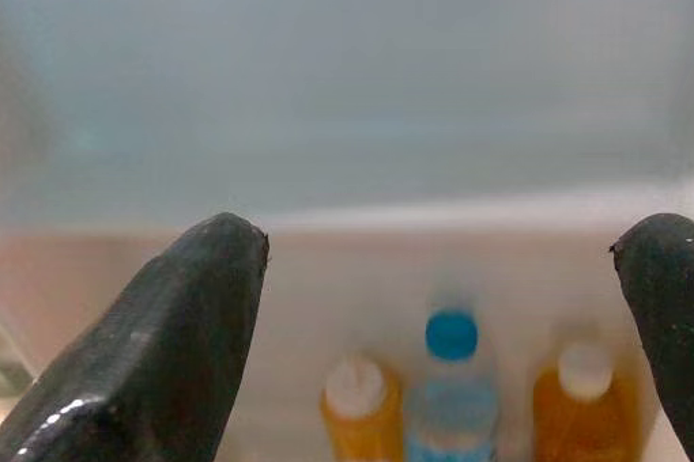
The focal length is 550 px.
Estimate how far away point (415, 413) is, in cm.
34.0
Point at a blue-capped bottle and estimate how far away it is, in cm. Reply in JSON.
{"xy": [449, 425], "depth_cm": 32.0}
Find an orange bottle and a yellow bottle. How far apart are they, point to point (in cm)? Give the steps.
Orange bottle: pixel (583, 434), depth: about 30.6 cm
Yellow bottle: pixel (364, 425), depth: about 34.8 cm
Gap across the image: about 12.6 cm
Depth gap = 34.8 - 30.6 = 4.2 cm
Straight-line distance = sqrt(gap across the image^2 + depth gap^2) = sqrt(12.6^2 + 4.2^2) = 13.3 cm
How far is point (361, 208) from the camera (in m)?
0.217
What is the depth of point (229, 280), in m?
0.081
